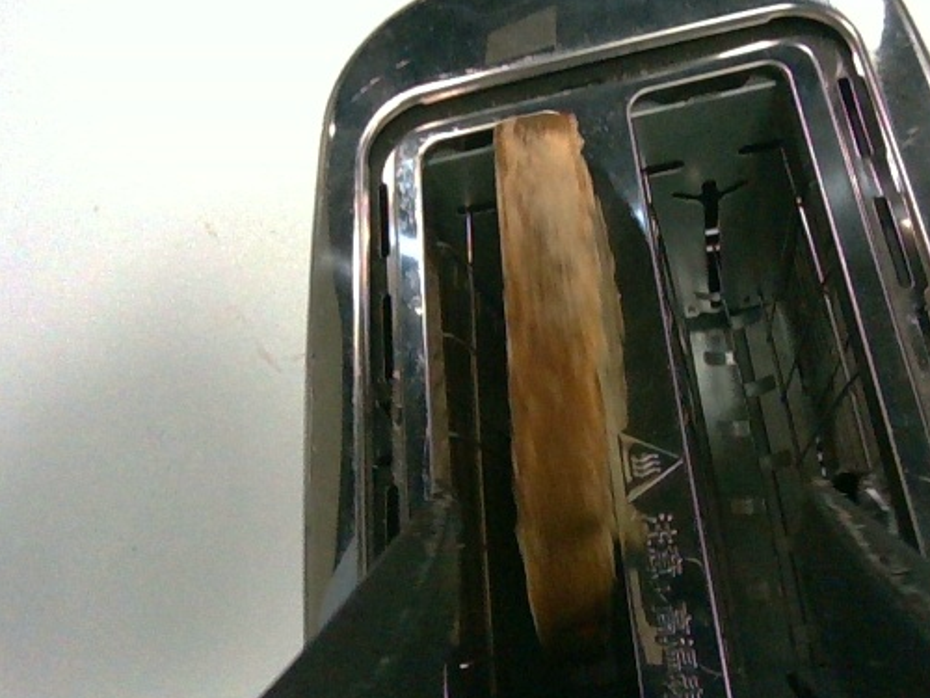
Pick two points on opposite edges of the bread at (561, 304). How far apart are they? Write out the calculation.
Actual size ≈ 10.3 cm
Edge pixels: (551, 113), (580, 649)
Size in pixels = √((580 - 551)² + (649 - 113)²) = 537 px
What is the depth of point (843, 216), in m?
0.156
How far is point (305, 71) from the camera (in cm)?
46.2
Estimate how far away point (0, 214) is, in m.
0.483
